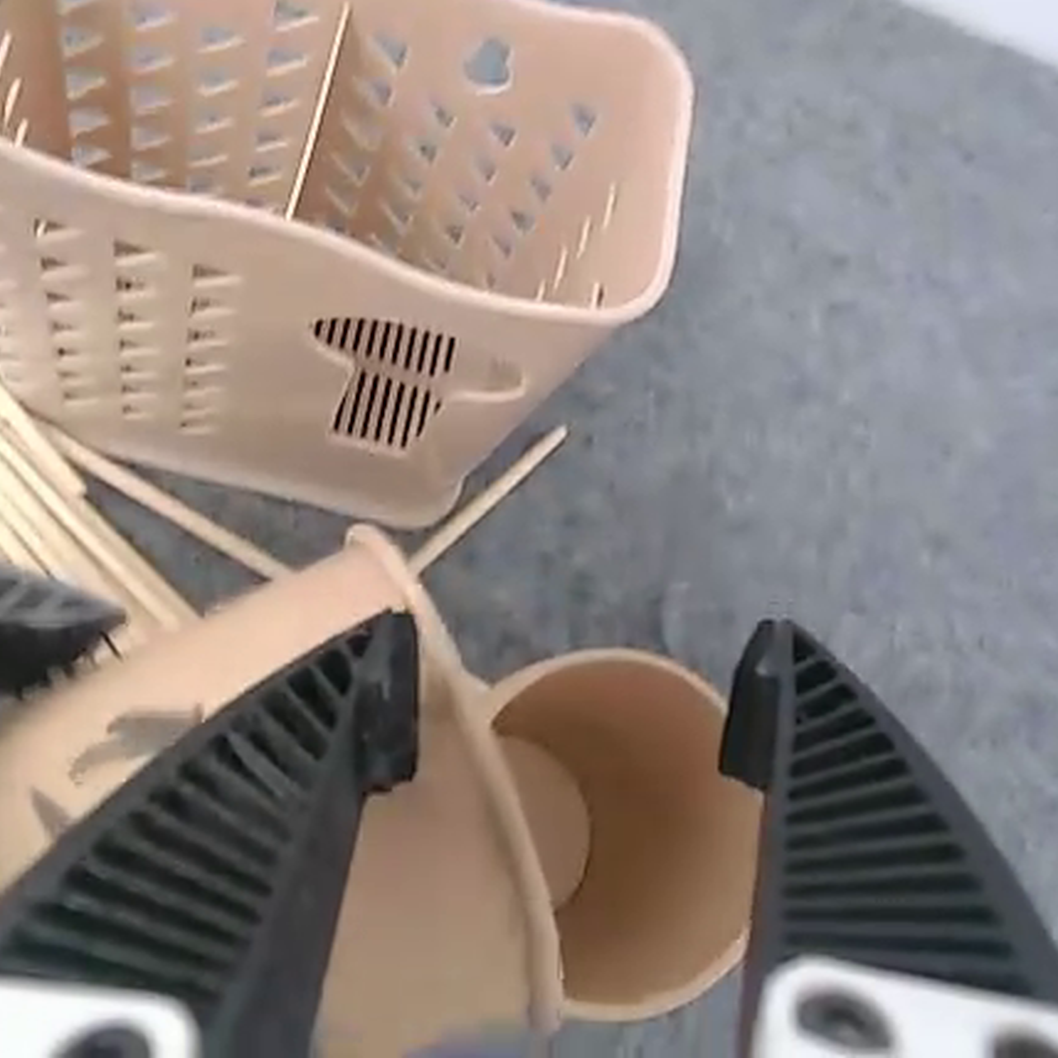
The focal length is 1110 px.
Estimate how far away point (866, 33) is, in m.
0.49
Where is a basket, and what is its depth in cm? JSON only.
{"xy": [302, 196], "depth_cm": 30.8}
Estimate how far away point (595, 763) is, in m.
0.31
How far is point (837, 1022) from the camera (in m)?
0.07
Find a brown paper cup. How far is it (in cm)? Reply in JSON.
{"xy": [647, 837], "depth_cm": 28.9}
